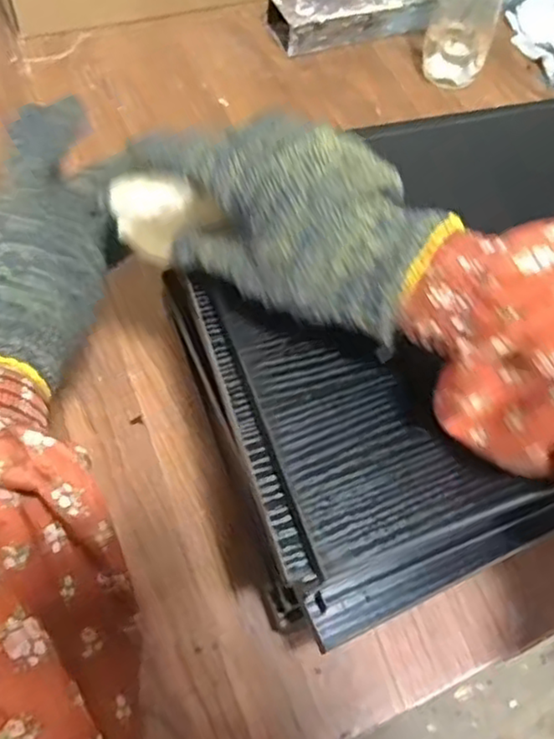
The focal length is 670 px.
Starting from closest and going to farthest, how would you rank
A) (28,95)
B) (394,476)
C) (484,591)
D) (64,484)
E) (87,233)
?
(64,484) → (394,476) → (87,233) → (484,591) → (28,95)

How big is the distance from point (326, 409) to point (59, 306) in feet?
0.43

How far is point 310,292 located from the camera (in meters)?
0.28

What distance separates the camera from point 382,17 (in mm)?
658

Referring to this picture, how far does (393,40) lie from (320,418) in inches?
21.13

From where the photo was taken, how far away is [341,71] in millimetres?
649

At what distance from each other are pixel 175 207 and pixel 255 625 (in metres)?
0.24

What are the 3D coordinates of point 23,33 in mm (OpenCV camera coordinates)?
(-242, -322, 625)

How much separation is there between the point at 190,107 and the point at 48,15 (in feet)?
0.55

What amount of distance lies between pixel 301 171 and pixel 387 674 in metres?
0.28

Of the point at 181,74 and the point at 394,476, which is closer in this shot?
the point at 394,476

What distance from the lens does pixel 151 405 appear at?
17.82 inches

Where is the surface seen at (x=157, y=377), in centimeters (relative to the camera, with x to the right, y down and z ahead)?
(-8.1, 0.4, 46.3)

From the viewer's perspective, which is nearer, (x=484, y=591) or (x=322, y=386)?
(x=322, y=386)

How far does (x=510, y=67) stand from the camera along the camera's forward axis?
68.0 cm

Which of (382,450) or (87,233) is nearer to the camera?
(382,450)

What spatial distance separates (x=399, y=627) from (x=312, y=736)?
0.242 ft

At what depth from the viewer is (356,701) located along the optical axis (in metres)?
0.38

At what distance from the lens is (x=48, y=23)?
62.3cm

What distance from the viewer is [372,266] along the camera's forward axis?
273 mm

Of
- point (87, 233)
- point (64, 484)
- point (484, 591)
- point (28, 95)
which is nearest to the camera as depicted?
point (64, 484)

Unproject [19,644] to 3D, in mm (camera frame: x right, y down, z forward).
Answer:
(-78, 83, 214)

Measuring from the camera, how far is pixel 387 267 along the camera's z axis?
0.27 meters
